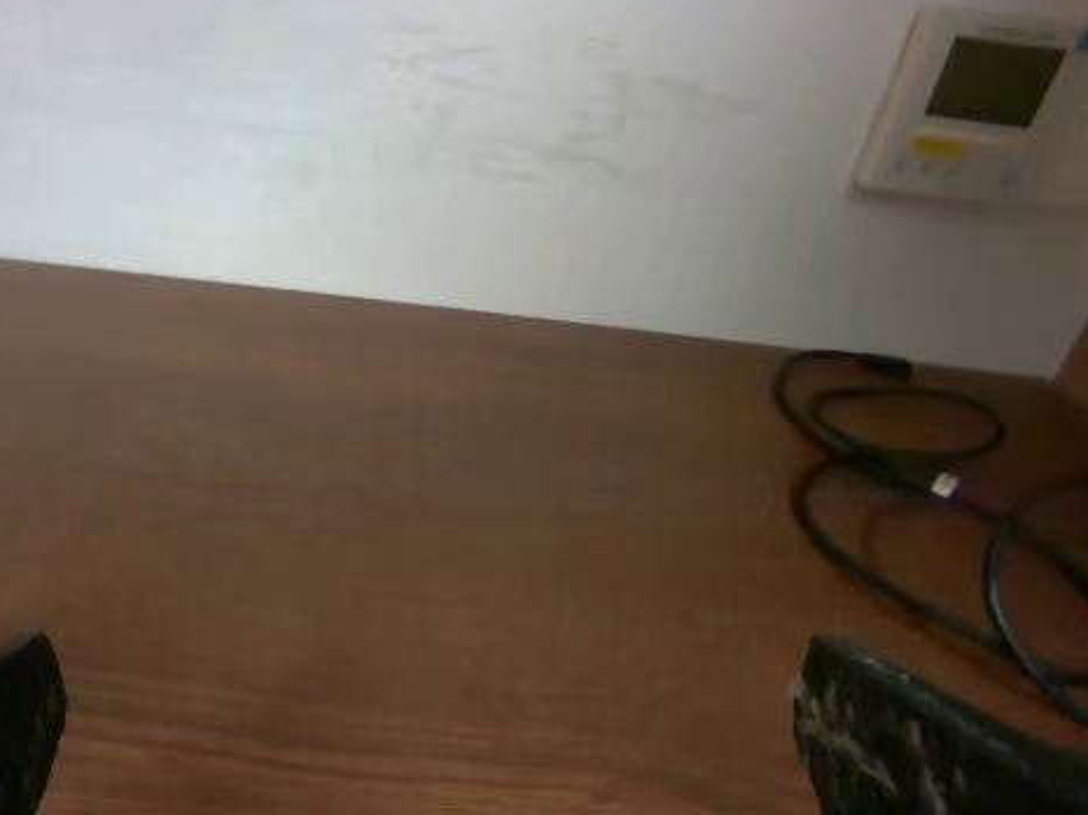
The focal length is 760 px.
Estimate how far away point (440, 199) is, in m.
0.587
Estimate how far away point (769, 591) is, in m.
0.369
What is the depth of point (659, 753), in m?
0.282
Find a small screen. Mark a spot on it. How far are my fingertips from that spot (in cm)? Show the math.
Where the fingertips would meet: pixel (430, 670), depth: about 9.5 cm
Small screen: pixel (986, 101), depth: about 53.4 cm
Ahead = object depth - fingertip depth = 53.4 - 9.5 = 43.9 cm
Right of the fingertips: about 39.5 cm
Down from the fingertips: about -24.2 cm
Distance = sqrt(ahead^2 + right^2 + down^2) = sqrt(43.9^2 + 39.5^2 + (-24.2)^2) = 63.8 cm
